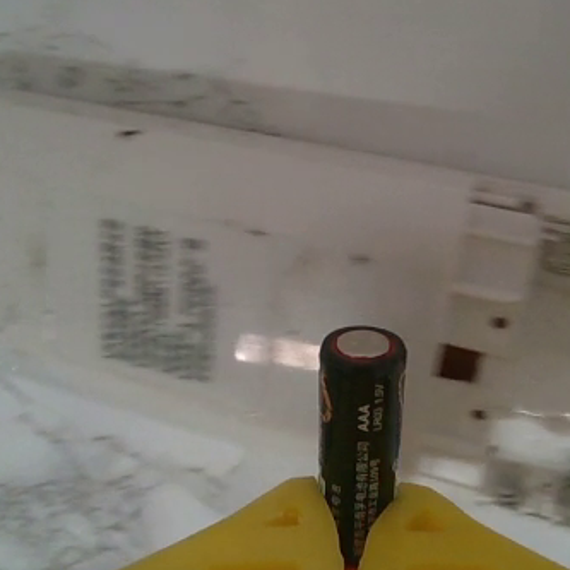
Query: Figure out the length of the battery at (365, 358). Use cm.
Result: about 2.7 centimeters
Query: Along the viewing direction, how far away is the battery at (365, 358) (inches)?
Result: about 3.0 inches
